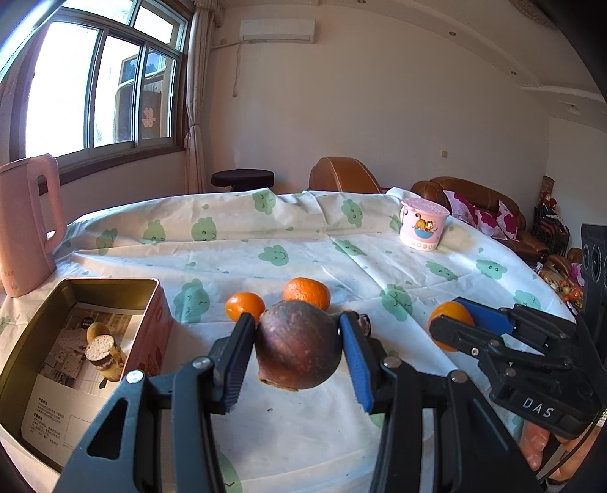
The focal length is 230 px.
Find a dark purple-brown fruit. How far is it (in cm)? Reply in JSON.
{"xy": [298, 341], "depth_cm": 9.9}
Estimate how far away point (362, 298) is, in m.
0.269
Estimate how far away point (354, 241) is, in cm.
41.7
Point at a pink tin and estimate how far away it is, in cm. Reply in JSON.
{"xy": [422, 218], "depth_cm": 38.3}
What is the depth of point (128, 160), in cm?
119.1
